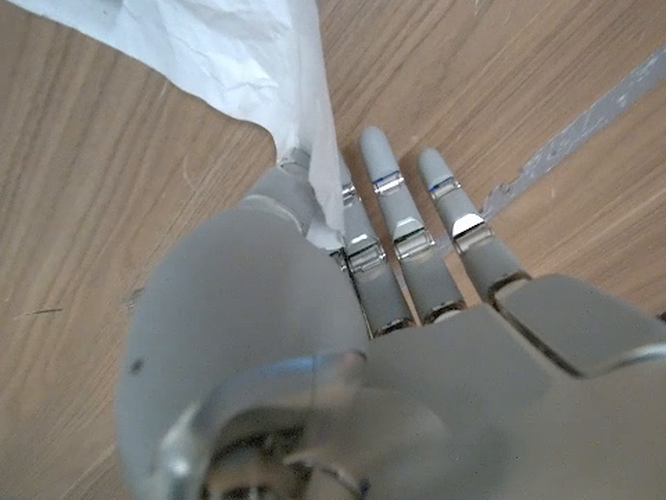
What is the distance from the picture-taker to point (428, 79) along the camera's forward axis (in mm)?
168

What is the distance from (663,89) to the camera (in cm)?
17.6

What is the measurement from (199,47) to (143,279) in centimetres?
15.1

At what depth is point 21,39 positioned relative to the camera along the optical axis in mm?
152

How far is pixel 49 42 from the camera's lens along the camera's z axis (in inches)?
6.03

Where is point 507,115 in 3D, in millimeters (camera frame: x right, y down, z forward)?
(106, -75, 181)

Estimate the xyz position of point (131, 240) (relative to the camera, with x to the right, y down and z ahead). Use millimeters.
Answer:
(-130, -5, 214)

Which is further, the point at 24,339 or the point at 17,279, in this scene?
the point at 24,339

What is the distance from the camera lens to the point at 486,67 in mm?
165

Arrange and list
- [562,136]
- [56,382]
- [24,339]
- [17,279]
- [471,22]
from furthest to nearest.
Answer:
[56,382]
[24,339]
[17,279]
[562,136]
[471,22]

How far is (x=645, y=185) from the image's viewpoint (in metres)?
0.214

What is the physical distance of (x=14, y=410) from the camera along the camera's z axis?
1.012ft

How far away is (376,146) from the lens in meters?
0.148

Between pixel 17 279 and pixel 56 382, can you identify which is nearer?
pixel 17 279

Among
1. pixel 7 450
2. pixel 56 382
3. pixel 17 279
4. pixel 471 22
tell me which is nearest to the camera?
pixel 471 22

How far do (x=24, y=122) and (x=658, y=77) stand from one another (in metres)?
0.352

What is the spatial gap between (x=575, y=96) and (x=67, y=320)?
0.377 m

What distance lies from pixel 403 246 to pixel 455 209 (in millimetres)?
26

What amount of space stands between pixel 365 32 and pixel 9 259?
25.2 cm

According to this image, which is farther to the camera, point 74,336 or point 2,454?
point 2,454

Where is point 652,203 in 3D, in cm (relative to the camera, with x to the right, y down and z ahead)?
(25.4, -3.4, 22.4)

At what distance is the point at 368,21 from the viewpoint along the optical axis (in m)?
0.152

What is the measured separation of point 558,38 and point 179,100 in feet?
0.666
